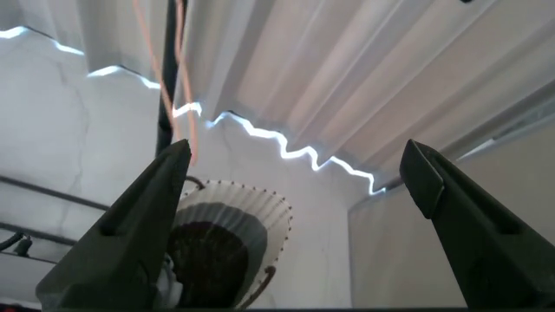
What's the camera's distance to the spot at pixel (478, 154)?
around 99.7cm
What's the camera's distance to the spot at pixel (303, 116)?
around 131.0cm
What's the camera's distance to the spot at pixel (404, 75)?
around 104.0cm
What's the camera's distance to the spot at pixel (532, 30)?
around 87.2cm
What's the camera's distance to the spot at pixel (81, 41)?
around 114.1cm
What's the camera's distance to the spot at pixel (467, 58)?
around 97.5cm
